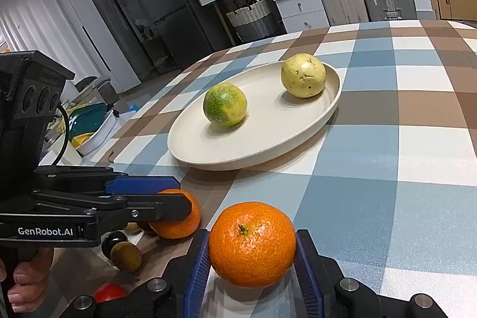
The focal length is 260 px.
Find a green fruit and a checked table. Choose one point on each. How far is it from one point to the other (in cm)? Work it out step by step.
Green fruit: pixel (224, 104), depth: about 25.3 cm
Checked table: pixel (448, 178), depth: about 13.7 cm
Difference across the image: about 17.9 cm
Depth difference = 25.3 - 13.7 = 11.6 cm
Straight-line distance = sqrt(difference across the image^2 + depth difference^2) = sqrt(17.9^2 + 11.6^2) = 21.3 cm
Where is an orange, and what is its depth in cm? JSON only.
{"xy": [252, 244], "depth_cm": 10.3}
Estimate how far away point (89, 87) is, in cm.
122.6
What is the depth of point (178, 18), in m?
1.951
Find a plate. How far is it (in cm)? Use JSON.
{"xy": [261, 153], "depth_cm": 19.1}
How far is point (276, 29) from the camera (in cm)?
186.7
